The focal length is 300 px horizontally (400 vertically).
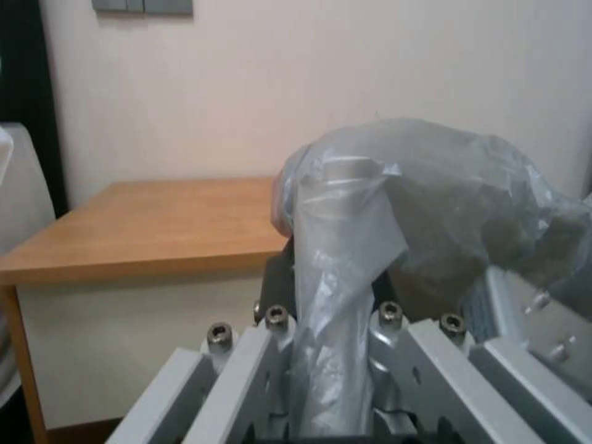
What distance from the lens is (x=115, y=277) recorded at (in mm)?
335

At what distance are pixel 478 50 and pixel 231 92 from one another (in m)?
0.585

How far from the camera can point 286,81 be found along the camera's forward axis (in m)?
0.642

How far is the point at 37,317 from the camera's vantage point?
12.98 inches

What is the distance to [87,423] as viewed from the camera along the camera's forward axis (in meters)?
0.371

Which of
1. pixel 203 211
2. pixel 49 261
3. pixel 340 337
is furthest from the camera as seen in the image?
pixel 203 211

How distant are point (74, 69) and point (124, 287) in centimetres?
41.3

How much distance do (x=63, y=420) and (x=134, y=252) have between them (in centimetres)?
18.6

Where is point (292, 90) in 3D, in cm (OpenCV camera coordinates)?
(-0.8, -21.7, 65.0)

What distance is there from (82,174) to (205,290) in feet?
1.393

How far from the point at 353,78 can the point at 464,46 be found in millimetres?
280

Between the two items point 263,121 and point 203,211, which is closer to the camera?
point 203,211

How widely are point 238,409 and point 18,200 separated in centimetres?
53.5

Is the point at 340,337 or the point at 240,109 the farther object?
the point at 240,109

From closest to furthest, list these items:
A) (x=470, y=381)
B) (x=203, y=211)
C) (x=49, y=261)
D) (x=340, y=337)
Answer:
(x=470, y=381) < (x=340, y=337) < (x=49, y=261) < (x=203, y=211)

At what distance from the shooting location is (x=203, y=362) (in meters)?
0.087

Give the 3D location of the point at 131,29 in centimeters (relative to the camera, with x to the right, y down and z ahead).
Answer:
(-31.1, -27.8, 56.3)

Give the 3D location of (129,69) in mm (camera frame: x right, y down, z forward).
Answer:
(-322, -226, 577)

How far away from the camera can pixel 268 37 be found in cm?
61.6

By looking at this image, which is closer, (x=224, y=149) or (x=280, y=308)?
(x=280, y=308)

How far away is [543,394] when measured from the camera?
0.227 feet

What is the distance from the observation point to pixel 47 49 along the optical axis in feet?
1.784

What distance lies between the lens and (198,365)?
85 millimetres
